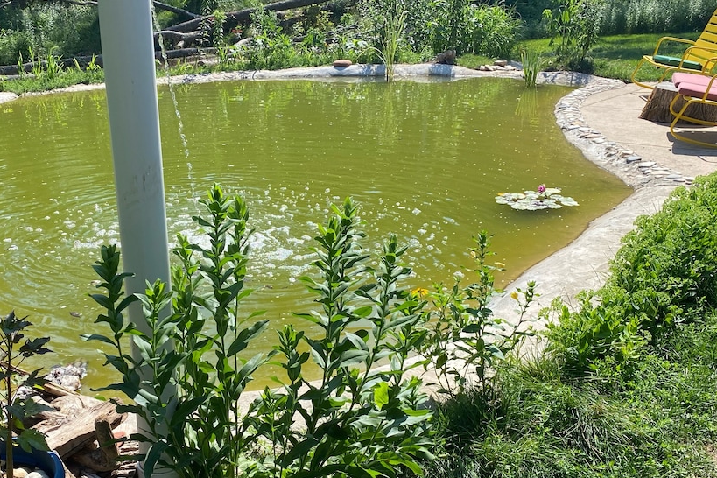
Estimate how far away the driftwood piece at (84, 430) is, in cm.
259.8
